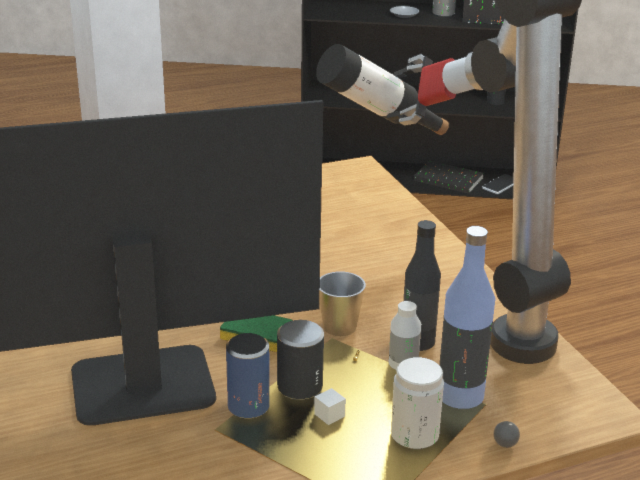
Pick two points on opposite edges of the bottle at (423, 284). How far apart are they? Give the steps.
Real size ≈ 5.8 cm
Opposite edges: (404, 283), (439, 286)
Size in the image = sqrt((439 - 404)^2 + (286 - 283)^2) = 35 px
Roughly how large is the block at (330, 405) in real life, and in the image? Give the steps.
Real size ≈ 5.4 cm
Opposite edges: (315, 414), (344, 398)
Size in the image = sqrt((344 - 315)^2 + (414 - 398)^2) = 33 px
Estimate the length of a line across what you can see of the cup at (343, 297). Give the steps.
Real size ≈ 11.2 cm
Opposite edges: (343, 272), (343, 335)
Size in the image = 335 - 272 = 63 px
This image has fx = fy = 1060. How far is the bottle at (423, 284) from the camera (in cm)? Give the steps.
Distance = focal length * real size / size in the image = 1060 * 5.8 / 35 = 175.7 cm
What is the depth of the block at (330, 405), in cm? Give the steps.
Distance = focal length * real size / size in the image = 1060 * 5.4 / 33 = 173.5 cm
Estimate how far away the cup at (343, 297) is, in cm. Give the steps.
Distance = focal length * real size / size in the image = 1060 * 11.2 / 63 = 188.4 cm
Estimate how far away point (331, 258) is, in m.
2.096
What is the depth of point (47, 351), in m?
1.808
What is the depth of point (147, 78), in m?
3.067
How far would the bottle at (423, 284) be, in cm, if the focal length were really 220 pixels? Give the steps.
Distance = focal length * real size / size in the image = 220 * 5.8 / 35 = 36.5 cm
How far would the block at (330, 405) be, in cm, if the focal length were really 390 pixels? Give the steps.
Distance = focal length * real size / size in the image = 390 * 5.4 / 33 = 63.8 cm
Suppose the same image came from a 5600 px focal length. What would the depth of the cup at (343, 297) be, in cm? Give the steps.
Distance = focal length * real size / size in the image = 5600 * 11.2 / 63 = 995.6 cm
